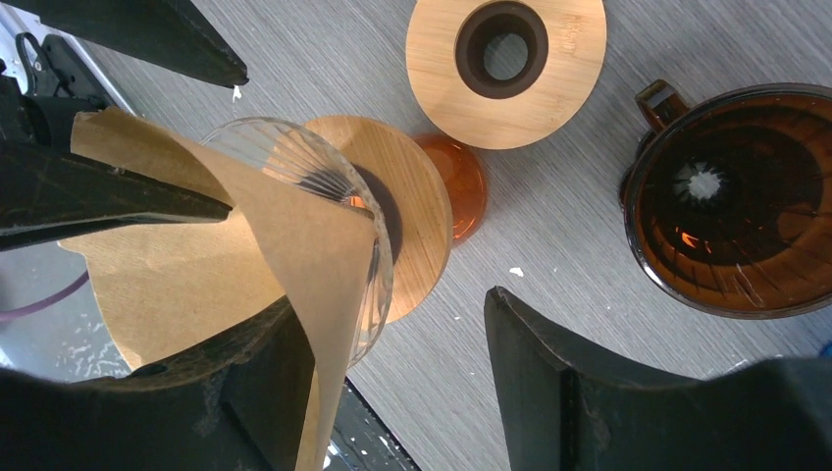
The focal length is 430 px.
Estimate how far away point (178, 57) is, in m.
0.140
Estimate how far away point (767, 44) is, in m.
0.236
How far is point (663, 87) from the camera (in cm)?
20.3
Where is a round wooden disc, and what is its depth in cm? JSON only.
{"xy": [494, 123], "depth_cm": 27.1}
